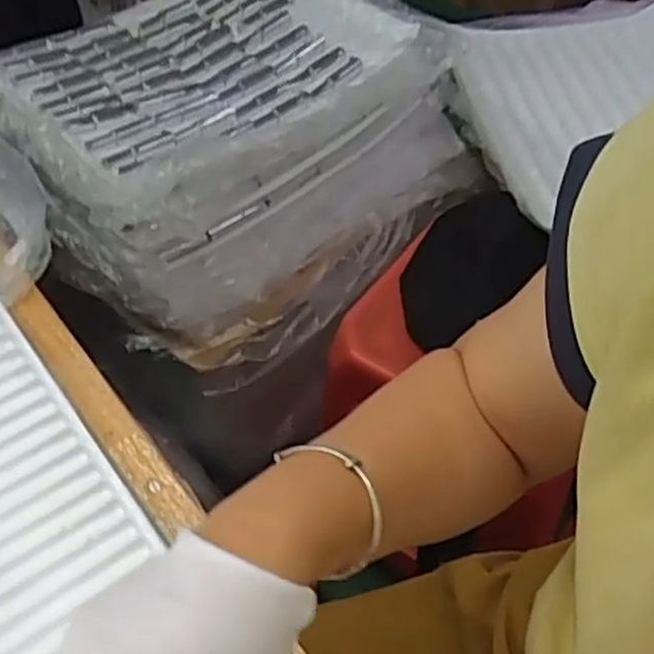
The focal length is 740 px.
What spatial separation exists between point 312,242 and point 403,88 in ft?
0.656

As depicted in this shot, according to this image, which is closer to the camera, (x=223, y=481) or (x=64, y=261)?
(x=64, y=261)

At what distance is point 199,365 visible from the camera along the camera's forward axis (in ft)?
2.747

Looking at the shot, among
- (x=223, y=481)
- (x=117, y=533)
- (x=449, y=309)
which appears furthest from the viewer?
(x=223, y=481)

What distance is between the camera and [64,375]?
1.784 ft

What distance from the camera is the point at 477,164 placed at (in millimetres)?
1026

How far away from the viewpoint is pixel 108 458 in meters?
0.492

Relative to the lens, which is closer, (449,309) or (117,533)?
(117,533)

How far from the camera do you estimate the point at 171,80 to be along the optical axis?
0.887m

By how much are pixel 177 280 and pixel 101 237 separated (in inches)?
3.79

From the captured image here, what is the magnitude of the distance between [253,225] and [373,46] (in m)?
0.252

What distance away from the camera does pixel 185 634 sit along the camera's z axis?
0.234m

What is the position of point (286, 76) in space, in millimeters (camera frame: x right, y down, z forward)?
(-43, -273, 898)

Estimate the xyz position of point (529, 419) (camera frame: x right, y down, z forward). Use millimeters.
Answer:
(101, 46, 359)

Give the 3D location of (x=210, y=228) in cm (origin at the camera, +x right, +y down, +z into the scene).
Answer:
(-12.2, -9.9, 82.2)

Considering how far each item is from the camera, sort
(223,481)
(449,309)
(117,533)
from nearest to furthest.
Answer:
(117,533), (449,309), (223,481)

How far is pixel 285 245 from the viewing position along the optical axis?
893 millimetres

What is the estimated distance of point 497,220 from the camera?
903 millimetres

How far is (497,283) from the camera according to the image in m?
0.858

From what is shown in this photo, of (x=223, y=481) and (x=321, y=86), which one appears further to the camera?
(x=223, y=481)

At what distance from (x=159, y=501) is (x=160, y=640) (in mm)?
237

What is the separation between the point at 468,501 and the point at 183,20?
789 millimetres

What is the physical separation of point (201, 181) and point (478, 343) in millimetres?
454
